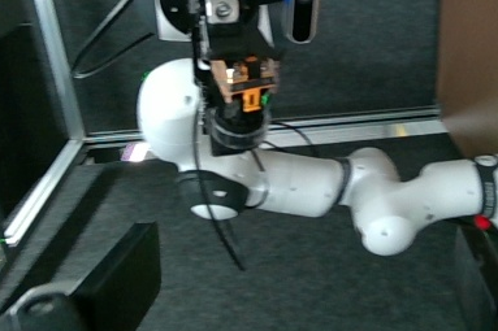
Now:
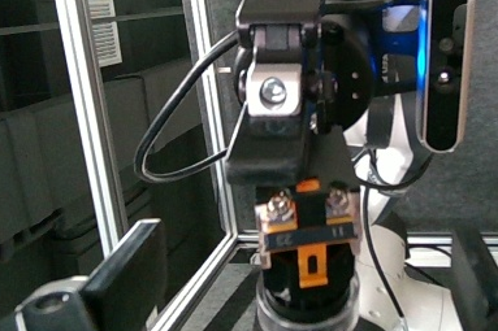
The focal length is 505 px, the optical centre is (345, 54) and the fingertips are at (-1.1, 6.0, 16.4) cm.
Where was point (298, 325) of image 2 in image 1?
[239, 134]
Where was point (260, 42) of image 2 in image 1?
out of view
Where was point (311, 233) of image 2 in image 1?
[253, 82]
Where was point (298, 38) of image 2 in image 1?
out of view
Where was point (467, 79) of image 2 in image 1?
out of view
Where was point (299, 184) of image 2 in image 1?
[247, 58]
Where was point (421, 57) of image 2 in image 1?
out of view
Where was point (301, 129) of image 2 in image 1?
[239, 29]
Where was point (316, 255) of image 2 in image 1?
[254, 94]
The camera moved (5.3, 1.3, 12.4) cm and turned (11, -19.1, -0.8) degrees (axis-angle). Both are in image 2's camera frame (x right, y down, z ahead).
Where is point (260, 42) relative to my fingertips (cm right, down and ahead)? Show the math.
Same point in image 1: out of view, so can't triangulate
Depth ≈ 16.4 cm
Right of the camera = (x − centre x) × depth / focal length = (260 − 345) × 16.4 / 505 = -2.8 cm
Down from the camera = (y − centre y) × depth / focal length = (42 − 54) × 16.4 / 505 = -0.4 cm
Offset = (right, down, depth) − fingertips = (-2.8, -0.4, 16.4) − (-1.1, 6.0, 16.4) = (-1.7, -6.4, 0.0) cm
Would the fingertips close on that exact spot? no
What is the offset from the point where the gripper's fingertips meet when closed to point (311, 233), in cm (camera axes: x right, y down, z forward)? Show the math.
Same point in image 1: (253, 82)
Lens distortion: small
Without the rotation = (253, 82) rotated by (-11, 19.1, 0.8) degrees = (422, 182)
Parallax in x = 422 − 311 = 111 px
Pixels from centre = 422 − 345 = 77 px
Depth = (focal length × move right − pixels from centre × move ahead) / parallax = (505 × 5.3 − 77 × 12.4) / 111 = (2676.5 − 954.8) / 111 = 1721.7 / 111 = 15.5 cm
Right of the camera = (x − centre x) × depth / focal length = (311 − 345) × 15.5 / 505 = -1.0 cm
Down from the camera = (y − centre y) × depth / focal length = (233 − 54) × 15.5 / 505 = 5.5 cm
Offset = (right, down, depth) − fingertips = (-1.0, 5.5, 15.5) − (-1.1, 6.0, 16.4) = (0.1, -0.5, -0.9) cm
Would the fingertips close on that exact spot? yes
